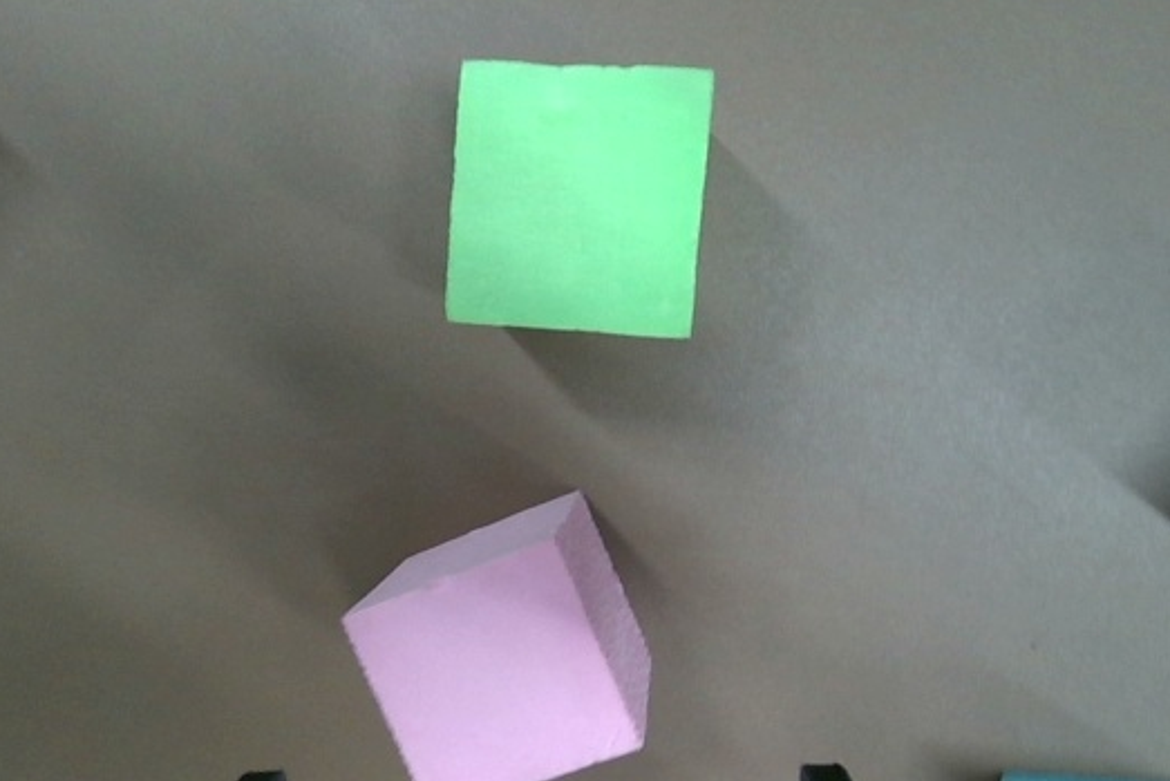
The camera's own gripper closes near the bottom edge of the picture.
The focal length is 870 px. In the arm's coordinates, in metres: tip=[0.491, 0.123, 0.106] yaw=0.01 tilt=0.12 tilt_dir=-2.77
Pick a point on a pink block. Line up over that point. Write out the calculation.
Pink block: pixel (502, 650)
Going straight down, the gripper lands at: (581, 670)
Error right in the image ~ -0.020 m
Error up in the image ~ 0.004 m
Image right, in the arm's axes = (cos(yaw), sin(yaw)) = (cos(0.01), sin(0.01)) = (1.000, 0.010)
Image up, in the arm's axes = (-sin(yaw), cos(yaw)) = (-0.010, 1.000)
Move = error right * image right + error up * image up = -0.020 * (1.000, 0.010) + 0.004 * (-0.010, 1.000) = (-0.020, 0.004) m
Target = tip + move = (0.491, 0.123) + (-0.020, 0.004) = (0.471, 0.127) m
Distance to move = sqrt((-0.020)**2 + 0.004**2) = 0.02040 m
Lined up already (within 0.02 m)? 0.02040 >= 0.02, so no
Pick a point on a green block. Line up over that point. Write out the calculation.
Green block: pixel (578, 200)
Going straight down, the gripper lands at: (581, 670)
Error right in the image ~ 0.001 m
Error up in the image ~ 0.113 m
Image right, in the arm's axes = (cos(yaw), sin(yaw)) = (cos(0.01), sin(0.01)) = (1.000, 0.010)
Image up, in the arm's axes = (-sin(yaw), cos(yaw)) = (-0.010, 1.000)
Move = error right * image right + error up * image up = 0.001 * (1.000, 0.010) + 0.113 * (-0.010, 1.000) = (0.000, 0.113) m
Target = tip + move = (0.491, 0.123) + (0.000, 0.113) = (0.491, 0.236) m
Distance to move = sqrt(0.000**2 + 0.113**2) = 0.113 m
Lined up already (within 0.02 m)? 0.113 >= 0.02, so no
